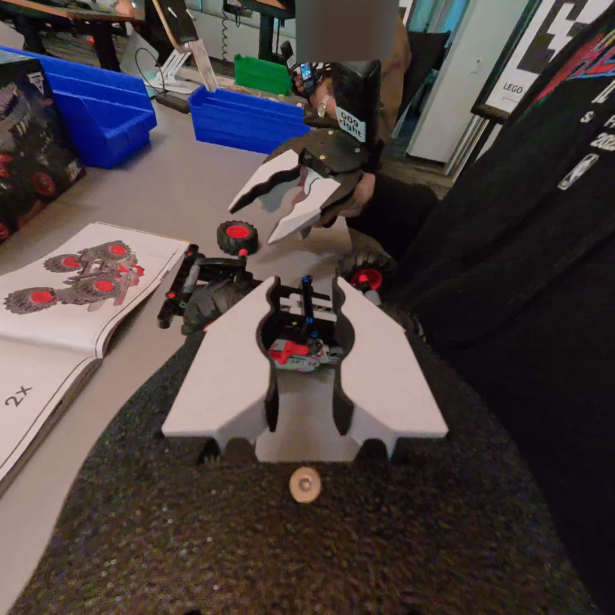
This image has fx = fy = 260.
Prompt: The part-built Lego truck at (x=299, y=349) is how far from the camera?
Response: 8.1 inches

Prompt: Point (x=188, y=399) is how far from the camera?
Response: 2.8 inches

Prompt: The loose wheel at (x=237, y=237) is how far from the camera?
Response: 13.7 inches

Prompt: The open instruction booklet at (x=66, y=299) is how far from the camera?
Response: 9.7 inches

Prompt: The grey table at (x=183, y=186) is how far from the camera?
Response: 18.2 inches

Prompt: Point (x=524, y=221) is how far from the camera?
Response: 7.5 inches

